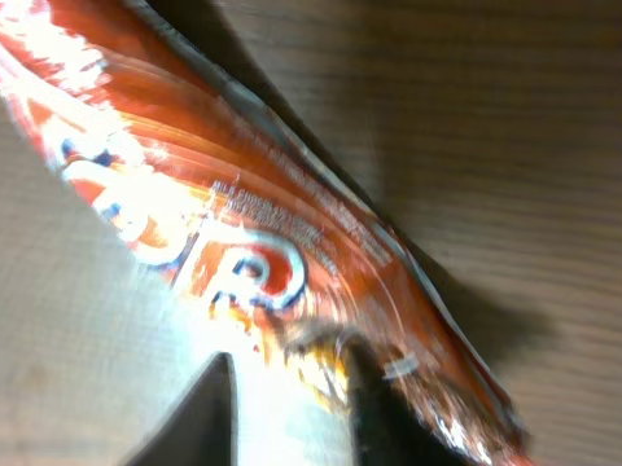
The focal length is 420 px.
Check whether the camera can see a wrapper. Yep
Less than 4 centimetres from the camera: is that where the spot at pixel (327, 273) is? Nope
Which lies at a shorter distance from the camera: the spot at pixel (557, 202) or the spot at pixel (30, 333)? The spot at pixel (557, 202)
